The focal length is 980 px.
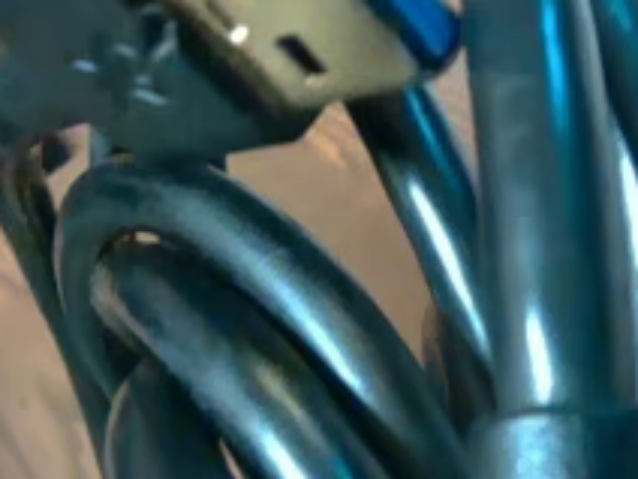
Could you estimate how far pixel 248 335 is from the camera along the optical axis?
109mm

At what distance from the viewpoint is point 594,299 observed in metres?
0.070

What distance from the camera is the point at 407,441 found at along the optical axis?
101 millimetres

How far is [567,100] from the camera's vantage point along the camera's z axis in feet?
0.246

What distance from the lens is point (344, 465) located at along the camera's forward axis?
0.329 ft

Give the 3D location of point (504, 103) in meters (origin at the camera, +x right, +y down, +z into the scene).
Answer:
(0.015, -0.011, 0.077)

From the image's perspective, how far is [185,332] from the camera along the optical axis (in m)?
0.111

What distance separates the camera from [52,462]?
0.586 metres

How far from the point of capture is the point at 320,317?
0.350 ft

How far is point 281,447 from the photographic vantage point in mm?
101
